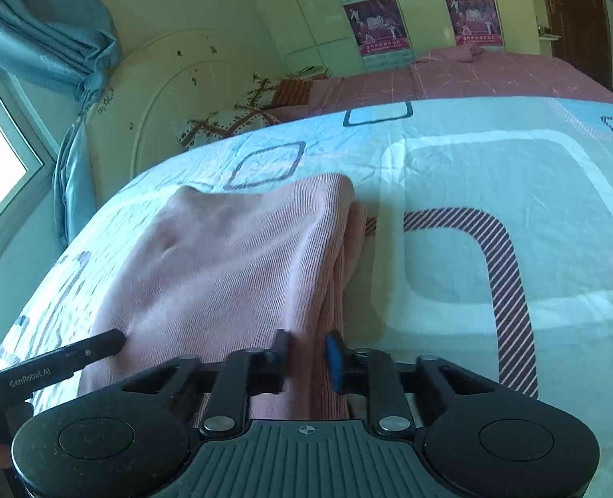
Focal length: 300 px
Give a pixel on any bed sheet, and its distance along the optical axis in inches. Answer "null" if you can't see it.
487,213, 8.6 inches
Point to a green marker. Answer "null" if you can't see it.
null
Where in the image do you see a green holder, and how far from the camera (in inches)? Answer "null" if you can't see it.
null
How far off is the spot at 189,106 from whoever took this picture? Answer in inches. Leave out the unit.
44.7
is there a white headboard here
yes
